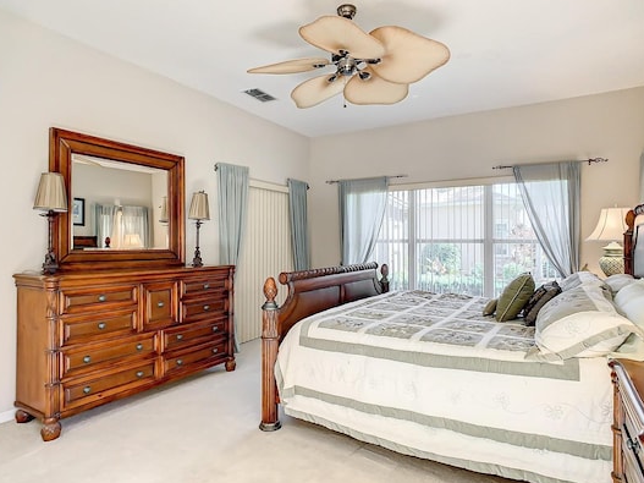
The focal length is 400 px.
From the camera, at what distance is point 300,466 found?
7.22 ft

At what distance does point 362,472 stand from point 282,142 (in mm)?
4475

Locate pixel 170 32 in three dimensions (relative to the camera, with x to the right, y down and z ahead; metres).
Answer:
(-1.17, -1.61, 3.12)

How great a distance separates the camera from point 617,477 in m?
1.50

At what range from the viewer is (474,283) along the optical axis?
509cm

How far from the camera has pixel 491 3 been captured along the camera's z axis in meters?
2.77

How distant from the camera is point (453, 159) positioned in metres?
5.17

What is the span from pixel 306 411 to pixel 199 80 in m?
3.31

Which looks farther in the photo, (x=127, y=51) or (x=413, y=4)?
(x=127, y=51)

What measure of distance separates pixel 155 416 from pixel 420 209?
13.3ft

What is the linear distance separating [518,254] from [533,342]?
307cm

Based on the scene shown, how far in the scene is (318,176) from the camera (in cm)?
620

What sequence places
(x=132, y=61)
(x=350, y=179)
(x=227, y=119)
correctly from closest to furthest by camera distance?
(x=132, y=61) < (x=227, y=119) < (x=350, y=179)

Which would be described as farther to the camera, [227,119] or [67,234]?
[227,119]

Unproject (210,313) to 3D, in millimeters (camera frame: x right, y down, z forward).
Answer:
(-1054, 685, 3737)

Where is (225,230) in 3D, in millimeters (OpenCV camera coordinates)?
(-1118, -123, 4597)

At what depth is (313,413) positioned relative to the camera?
97.9 inches

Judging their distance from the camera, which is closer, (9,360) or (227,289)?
(9,360)

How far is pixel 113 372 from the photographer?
2.88m

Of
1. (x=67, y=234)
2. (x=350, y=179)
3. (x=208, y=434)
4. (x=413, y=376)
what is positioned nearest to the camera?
(x=413, y=376)

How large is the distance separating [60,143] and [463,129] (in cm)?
437

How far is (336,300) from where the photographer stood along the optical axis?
3.39 metres

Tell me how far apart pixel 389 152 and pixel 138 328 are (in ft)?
13.1
